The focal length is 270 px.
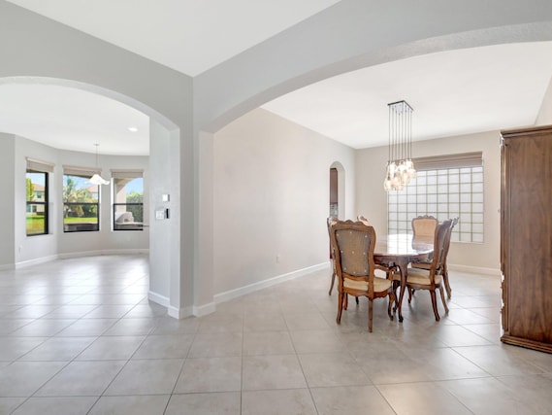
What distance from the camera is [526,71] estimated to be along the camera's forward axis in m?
2.98

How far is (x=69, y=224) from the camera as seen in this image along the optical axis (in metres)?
7.00

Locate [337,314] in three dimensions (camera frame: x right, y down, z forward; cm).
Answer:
(69, 121, 313)

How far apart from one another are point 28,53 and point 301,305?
3.50m

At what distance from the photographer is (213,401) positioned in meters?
1.70

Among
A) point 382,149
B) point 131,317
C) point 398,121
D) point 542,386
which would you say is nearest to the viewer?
point 542,386

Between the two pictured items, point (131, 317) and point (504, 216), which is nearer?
point (504, 216)

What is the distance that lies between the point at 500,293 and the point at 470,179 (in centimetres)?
247

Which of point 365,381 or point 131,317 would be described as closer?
point 365,381

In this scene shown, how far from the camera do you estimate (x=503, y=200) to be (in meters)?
2.49

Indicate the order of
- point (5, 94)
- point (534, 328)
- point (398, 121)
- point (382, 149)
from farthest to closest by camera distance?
point (382, 149) → point (398, 121) → point (5, 94) → point (534, 328)

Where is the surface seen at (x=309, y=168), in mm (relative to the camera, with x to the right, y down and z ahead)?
(634, -731, 5183)

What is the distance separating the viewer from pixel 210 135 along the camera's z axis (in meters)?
3.17

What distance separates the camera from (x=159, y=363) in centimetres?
212

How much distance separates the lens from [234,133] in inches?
146

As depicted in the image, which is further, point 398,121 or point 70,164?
point 70,164

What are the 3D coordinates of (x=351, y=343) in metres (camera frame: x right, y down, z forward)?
(0.67, 1.21, 2.46)

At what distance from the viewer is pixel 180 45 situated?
254 cm

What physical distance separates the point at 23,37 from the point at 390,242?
4243 mm

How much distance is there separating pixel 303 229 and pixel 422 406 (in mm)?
3464

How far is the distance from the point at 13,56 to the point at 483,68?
13.8ft

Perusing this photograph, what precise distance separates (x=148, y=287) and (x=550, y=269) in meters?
4.54

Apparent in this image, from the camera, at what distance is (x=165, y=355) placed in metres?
2.23
